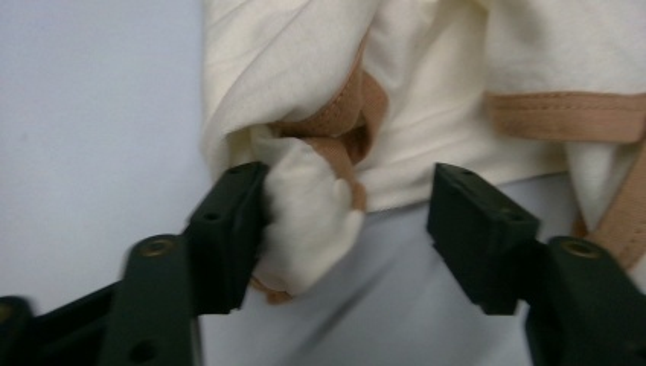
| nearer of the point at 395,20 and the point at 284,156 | The point at 284,156 |
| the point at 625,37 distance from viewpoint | 0.083 m |
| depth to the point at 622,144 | 0.084 m |
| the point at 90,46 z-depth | 0.139 m |
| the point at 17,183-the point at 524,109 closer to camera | The point at 524,109 |
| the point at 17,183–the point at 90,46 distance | 0.063 m |
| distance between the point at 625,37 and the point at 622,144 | 0.027 m |
